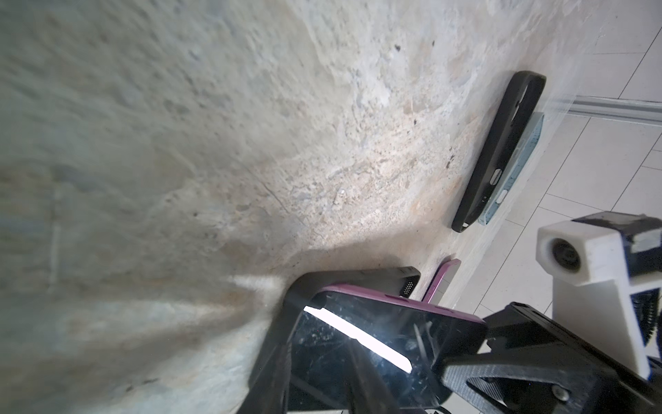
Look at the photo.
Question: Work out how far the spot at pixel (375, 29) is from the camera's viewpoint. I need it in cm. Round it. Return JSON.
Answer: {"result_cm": 8}

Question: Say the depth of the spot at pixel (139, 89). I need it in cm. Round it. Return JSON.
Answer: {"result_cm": 5}

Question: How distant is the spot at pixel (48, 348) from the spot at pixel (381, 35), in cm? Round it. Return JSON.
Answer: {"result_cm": 13}

